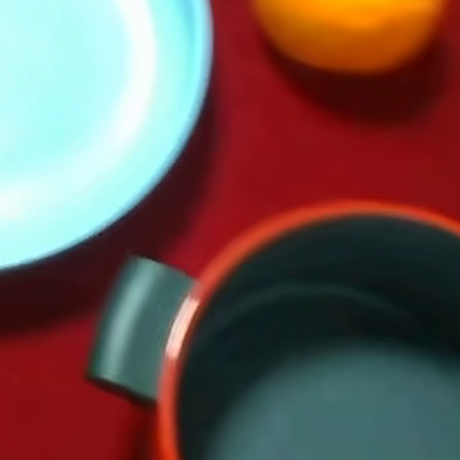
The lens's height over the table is 15.1 inches.
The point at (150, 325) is 2.5 inches above the table.
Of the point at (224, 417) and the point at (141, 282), the point at (224, 417) is lower.
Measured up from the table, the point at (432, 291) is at 1.1 inches.
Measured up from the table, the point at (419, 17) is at 1.7 inches.
